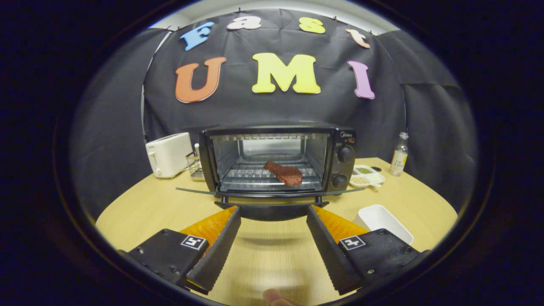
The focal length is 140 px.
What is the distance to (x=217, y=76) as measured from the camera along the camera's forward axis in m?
0.551

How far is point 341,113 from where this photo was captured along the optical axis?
2.087 ft

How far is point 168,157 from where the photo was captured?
39.0cm

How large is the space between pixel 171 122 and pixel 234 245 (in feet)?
2.521

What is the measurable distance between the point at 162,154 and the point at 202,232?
46.3 centimetres

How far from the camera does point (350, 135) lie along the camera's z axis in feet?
0.839

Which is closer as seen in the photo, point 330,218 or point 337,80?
point 330,218

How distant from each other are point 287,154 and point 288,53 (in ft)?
2.113

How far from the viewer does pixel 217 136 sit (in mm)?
259

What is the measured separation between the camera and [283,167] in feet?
1.156

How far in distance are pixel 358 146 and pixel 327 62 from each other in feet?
1.962

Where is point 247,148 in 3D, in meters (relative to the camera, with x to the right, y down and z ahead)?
(-0.108, -0.028, 0.513)

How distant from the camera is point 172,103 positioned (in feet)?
1.818

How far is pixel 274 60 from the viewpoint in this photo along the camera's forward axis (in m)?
0.556

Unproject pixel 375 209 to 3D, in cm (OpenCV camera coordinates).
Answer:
(20.6, 12.8, 20.3)

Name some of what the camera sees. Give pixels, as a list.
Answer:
- wire rack [250, 174]
- white tray [383, 221]
- toaster oven [276, 159]
- tabletop [140, 208]

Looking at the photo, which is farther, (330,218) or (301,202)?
(301,202)

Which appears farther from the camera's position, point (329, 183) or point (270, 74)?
point (270, 74)
